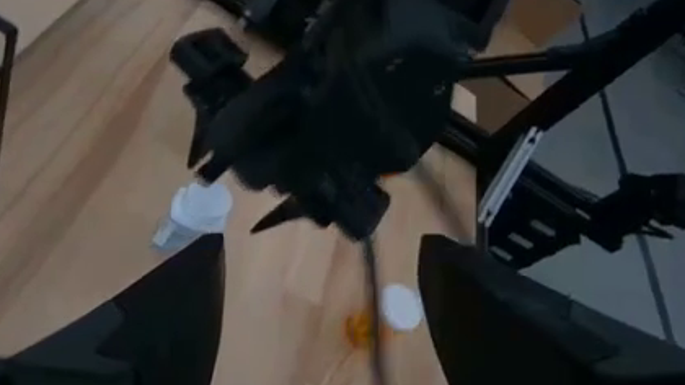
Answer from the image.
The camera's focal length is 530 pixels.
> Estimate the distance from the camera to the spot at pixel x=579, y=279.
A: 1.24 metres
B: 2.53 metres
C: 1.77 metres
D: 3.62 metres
B
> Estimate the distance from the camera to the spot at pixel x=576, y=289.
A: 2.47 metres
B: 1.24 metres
A
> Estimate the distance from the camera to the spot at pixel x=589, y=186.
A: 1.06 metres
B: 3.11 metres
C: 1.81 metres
B
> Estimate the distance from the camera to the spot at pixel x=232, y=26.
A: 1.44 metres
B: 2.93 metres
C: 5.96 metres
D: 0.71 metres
D
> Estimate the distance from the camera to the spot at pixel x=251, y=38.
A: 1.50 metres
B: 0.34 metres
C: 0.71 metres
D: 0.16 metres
C
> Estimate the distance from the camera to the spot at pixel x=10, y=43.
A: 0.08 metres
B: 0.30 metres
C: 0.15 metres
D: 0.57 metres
B
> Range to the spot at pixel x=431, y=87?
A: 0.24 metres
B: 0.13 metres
A
